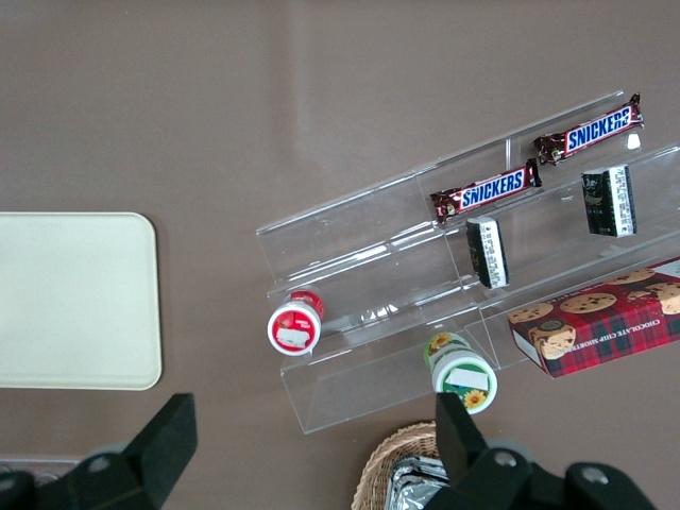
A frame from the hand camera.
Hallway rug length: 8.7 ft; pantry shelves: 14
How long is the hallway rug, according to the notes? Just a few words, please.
8.7 ft
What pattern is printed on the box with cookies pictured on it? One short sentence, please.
The box has a red and black plaid pattern.
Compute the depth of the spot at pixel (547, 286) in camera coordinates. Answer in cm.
56.0
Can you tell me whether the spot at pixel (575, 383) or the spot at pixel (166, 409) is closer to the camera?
spot at pixel (166, 409)
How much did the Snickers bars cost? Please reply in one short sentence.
I can't tell the price of the Snickers bars from the photo.
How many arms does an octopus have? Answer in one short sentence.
An octopus has eight arms.
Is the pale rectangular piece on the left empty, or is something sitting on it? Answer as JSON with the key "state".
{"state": "empty"}
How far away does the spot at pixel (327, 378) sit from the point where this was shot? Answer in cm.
56.6
